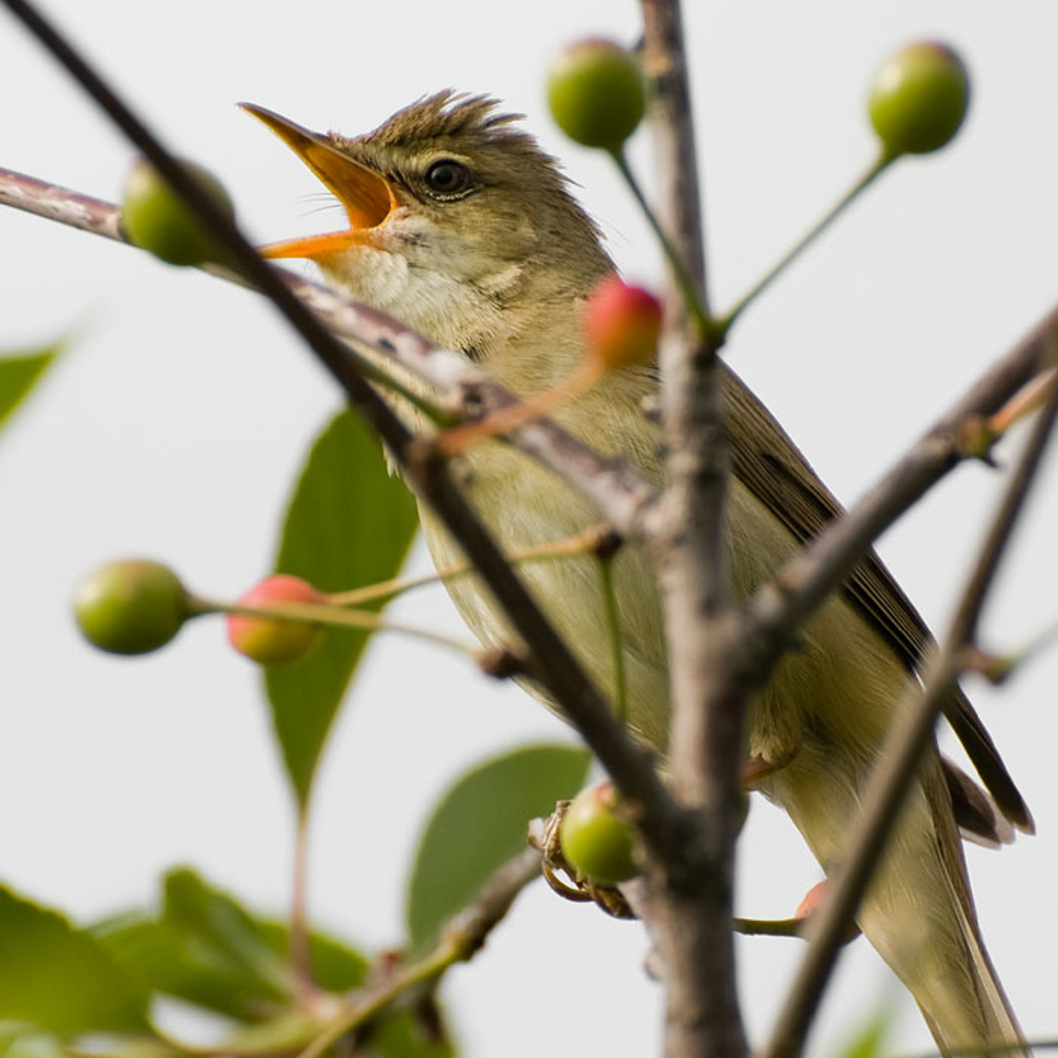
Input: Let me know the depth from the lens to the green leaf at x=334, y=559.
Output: ~265mm.
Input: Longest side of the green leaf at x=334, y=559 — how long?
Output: ~37mm.
